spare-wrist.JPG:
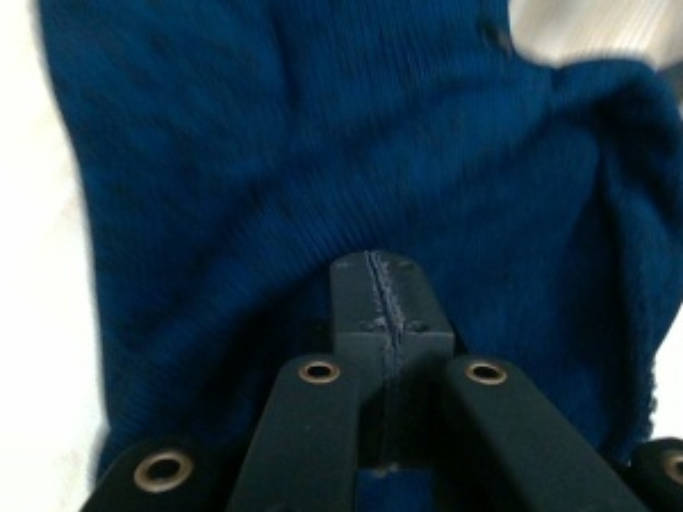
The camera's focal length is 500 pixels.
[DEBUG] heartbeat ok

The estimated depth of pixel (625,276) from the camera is 17.2 cm.
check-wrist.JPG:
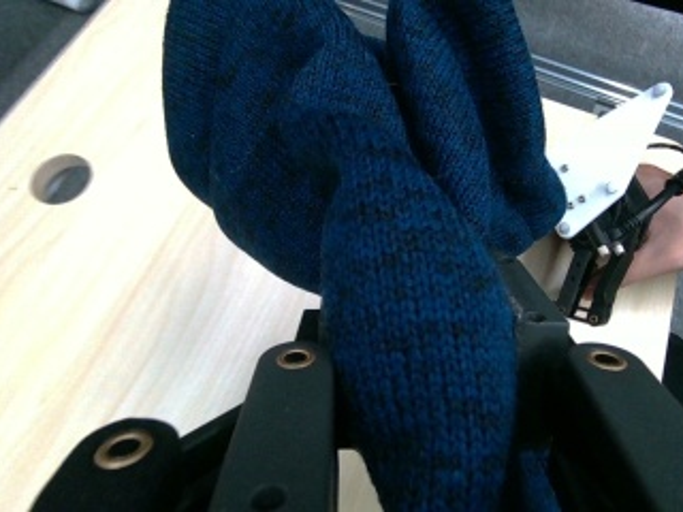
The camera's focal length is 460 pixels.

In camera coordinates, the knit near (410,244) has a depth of 7.7 cm.
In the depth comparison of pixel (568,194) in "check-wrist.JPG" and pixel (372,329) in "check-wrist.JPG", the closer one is pixel (372,329) in "check-wrist.JPG".
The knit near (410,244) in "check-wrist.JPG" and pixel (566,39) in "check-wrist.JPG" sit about 154.2 cm from each other.
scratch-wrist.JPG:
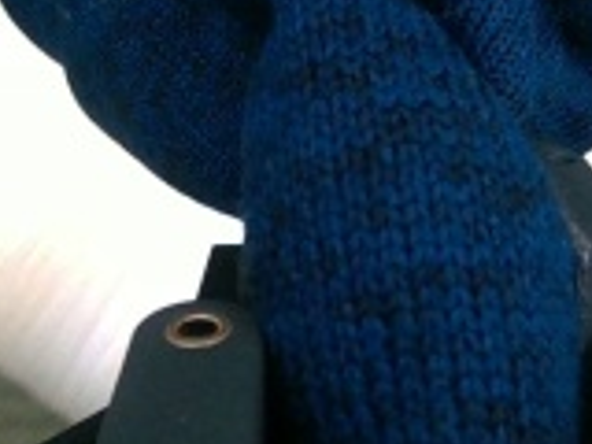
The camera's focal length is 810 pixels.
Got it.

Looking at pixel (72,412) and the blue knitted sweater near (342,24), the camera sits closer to the blue knitted sweater near (342,24).
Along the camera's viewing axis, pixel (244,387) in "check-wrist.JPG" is 34.5 cm out.
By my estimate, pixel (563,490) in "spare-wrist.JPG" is 5.1 cm from the camera.
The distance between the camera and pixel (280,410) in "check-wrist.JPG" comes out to 6.4 cm.
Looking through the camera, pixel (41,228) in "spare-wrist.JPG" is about 16.9 cm away.
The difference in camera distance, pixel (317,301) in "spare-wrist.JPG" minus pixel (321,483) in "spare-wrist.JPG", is 10.7 cm.
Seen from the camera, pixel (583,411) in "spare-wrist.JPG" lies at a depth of 17.0 cm.
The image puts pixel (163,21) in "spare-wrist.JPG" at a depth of 16.8 cm.
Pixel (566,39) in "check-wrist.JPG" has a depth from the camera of 131.6 cm.
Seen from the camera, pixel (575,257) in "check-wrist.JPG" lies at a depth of 30.2 cm.
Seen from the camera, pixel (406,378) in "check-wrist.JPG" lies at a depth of 6.9 cm.
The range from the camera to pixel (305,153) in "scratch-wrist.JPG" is 7.9 cm.
